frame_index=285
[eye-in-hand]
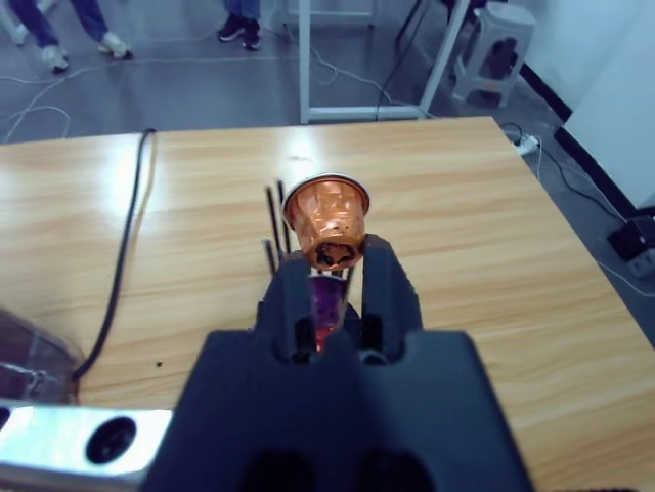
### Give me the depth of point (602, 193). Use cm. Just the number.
161

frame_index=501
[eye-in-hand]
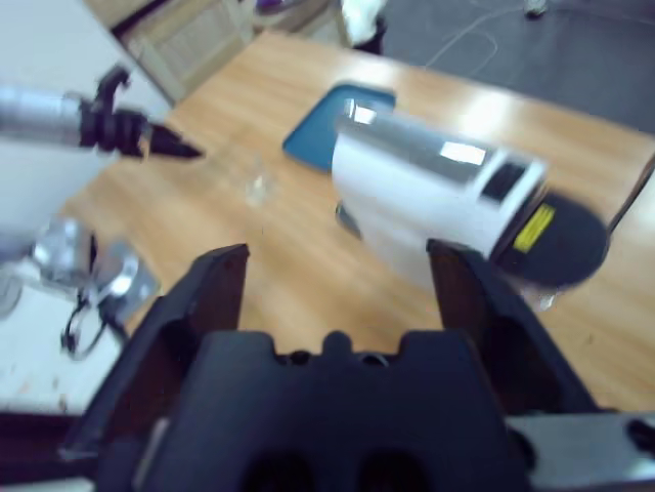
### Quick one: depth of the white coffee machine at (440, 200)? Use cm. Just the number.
27

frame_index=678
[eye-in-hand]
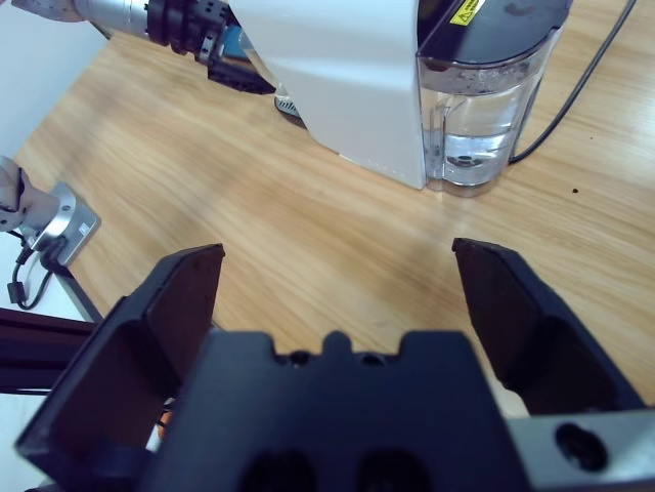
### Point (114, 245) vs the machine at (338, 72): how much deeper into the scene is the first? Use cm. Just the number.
23

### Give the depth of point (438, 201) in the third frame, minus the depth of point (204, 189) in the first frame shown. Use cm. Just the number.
-7

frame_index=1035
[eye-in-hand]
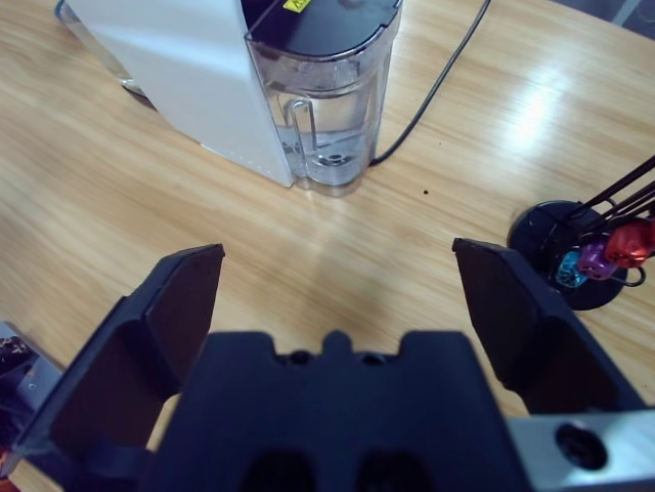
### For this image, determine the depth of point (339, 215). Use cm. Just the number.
32

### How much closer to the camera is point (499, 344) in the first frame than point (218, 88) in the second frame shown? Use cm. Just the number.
49

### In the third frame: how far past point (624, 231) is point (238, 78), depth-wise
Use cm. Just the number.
11

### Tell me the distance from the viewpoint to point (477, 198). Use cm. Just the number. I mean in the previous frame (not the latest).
33

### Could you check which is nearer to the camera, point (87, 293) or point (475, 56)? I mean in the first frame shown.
point (87, 293)

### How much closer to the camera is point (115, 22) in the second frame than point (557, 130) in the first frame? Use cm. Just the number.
99

